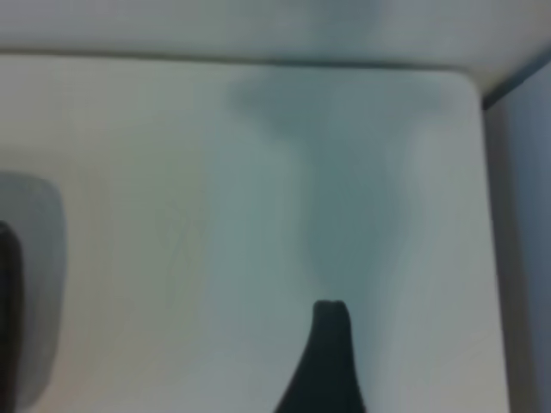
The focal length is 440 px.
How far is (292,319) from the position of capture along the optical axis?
0.370 meters

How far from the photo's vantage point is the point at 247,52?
1.390 ft

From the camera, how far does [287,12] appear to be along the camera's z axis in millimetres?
371

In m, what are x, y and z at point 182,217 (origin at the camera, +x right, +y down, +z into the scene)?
(-0.083, 0.018, 0.386)

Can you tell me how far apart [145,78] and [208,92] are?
0.199ft

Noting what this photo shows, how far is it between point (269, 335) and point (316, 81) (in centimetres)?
24.4

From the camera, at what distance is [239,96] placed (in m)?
0.425

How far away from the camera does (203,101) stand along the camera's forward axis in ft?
1.380

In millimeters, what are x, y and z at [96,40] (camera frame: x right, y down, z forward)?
(-167, -144, 409)

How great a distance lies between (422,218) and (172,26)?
11.07 inches

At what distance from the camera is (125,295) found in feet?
1.184

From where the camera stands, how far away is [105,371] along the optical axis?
0.341 metres

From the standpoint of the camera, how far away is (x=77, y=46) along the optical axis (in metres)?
0.417

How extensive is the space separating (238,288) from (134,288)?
0.276 feet

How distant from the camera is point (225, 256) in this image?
15.04 inches

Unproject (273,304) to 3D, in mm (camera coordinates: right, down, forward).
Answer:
(-4, 91, 374)

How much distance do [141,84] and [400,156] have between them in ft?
0.837

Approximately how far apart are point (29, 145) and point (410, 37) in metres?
0.355
